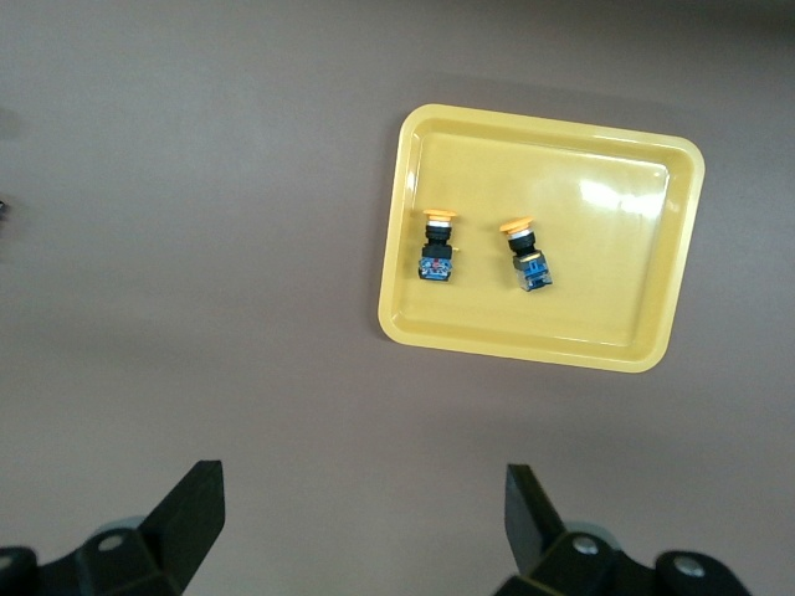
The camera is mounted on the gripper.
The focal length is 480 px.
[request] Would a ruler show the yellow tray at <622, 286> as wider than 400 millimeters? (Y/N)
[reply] N.
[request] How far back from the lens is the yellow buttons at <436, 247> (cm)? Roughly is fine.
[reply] Depth: 53 centimeters.
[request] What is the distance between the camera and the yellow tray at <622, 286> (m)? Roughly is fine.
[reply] About 0.56 meters from the camera.
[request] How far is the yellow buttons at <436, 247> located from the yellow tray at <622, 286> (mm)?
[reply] I'd say 227 millimeters.
